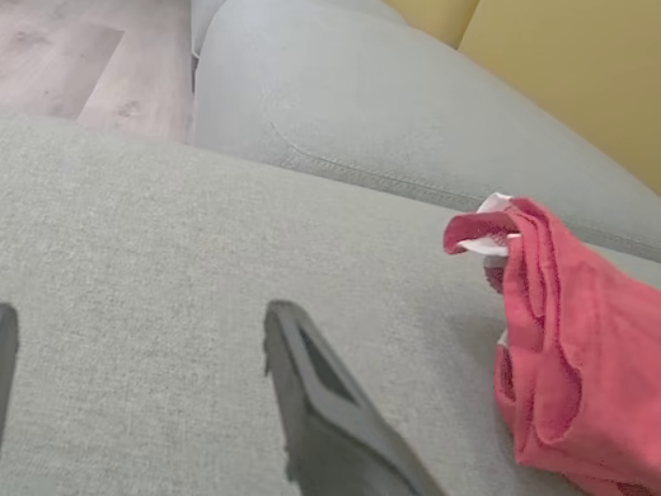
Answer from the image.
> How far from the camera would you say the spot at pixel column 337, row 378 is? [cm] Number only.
9.0
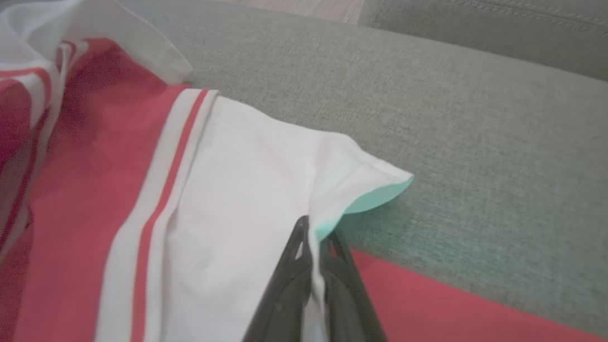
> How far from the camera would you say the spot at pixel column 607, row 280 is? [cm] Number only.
8.7
